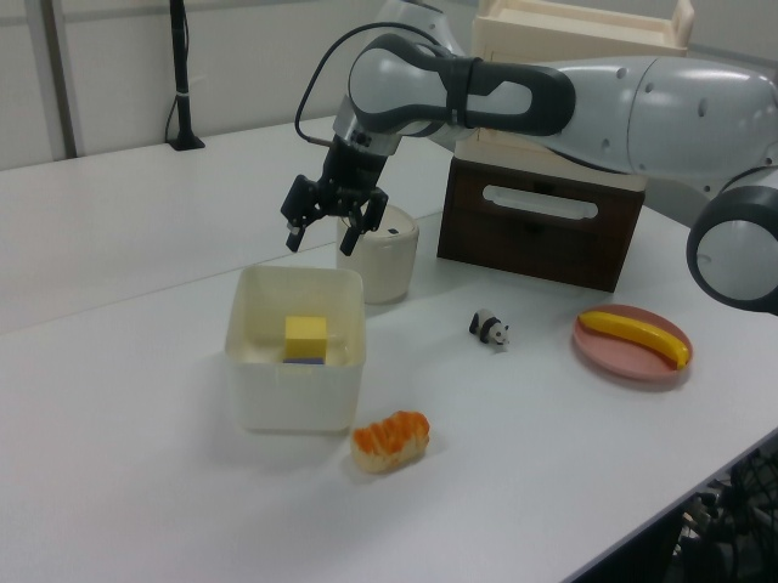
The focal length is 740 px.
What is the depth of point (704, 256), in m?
0.606
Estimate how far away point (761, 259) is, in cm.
57.3
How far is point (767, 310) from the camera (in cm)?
60.2
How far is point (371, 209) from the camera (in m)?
1.036
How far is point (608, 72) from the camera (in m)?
0.674
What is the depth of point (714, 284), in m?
0.610
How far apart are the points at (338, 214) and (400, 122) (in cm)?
24.7
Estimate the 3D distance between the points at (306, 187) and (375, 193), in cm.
11.5
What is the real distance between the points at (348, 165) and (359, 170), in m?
0.015
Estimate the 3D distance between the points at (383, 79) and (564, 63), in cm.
18.2
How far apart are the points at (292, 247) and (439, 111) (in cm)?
33.3
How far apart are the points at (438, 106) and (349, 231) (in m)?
0.342
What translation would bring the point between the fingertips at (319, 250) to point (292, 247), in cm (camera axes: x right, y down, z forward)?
-3.2, -0.3, -3.8
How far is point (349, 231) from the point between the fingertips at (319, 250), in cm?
5.3
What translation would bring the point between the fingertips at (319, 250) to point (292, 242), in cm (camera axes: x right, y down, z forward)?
-3.1, -0.9, -4.3
